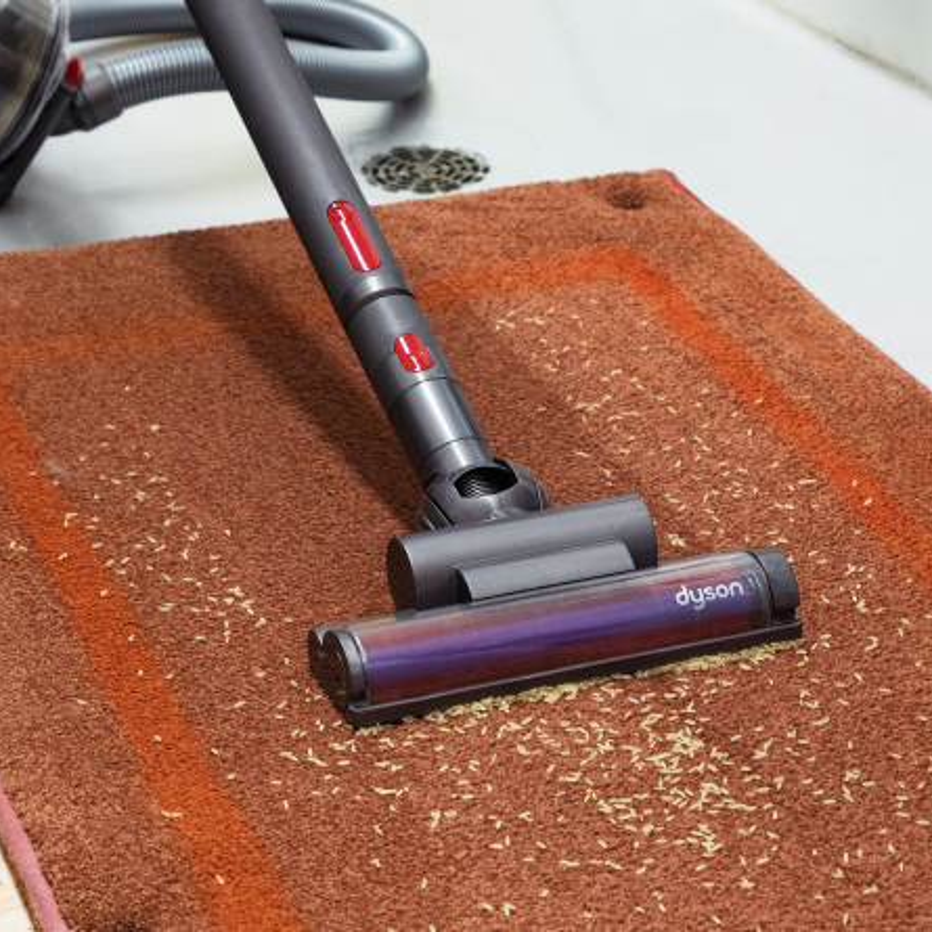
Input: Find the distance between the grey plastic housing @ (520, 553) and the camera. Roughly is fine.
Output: 1.3 m
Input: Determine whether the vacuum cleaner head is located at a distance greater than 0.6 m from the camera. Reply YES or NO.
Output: YES
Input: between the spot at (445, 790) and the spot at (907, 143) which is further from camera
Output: The spot at (907, 143)
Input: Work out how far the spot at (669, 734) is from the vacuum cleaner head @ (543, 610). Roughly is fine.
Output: 0.1 m
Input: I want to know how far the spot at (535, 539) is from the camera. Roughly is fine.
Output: 1.3 m
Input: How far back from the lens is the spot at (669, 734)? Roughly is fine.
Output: 1.3 m
